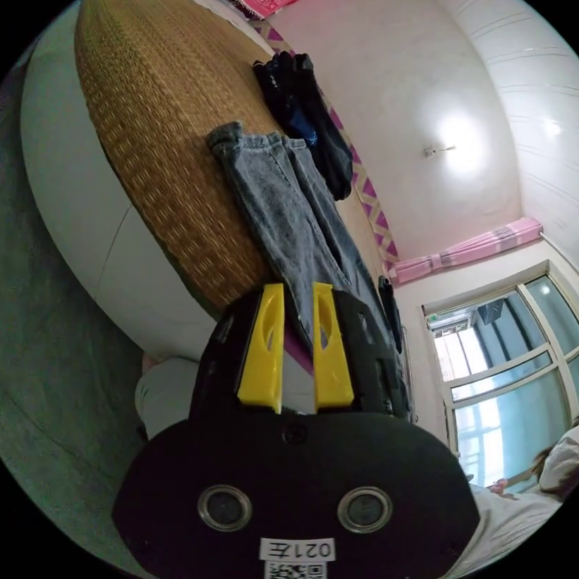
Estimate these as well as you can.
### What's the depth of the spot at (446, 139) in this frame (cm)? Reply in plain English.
The spot at (446, 139) lies at roughly 119.4 cm from the camera.

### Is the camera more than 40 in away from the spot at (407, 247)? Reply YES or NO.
YES.

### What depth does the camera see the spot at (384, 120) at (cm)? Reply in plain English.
The depth of the spot at (384, 120) is 130.3 cm.

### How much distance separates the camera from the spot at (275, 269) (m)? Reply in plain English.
The spot at (275, 269) appears at a camera distance of 0.168 m.

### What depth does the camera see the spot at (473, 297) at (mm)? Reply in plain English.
In this image, the depth of the spot at (473, 297) is roughly 1495 mm.

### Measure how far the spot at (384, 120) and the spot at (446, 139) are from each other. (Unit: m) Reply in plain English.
The spot at (446, 139) lies at a distance from the spot at (384, 120) of about 0.662 m.

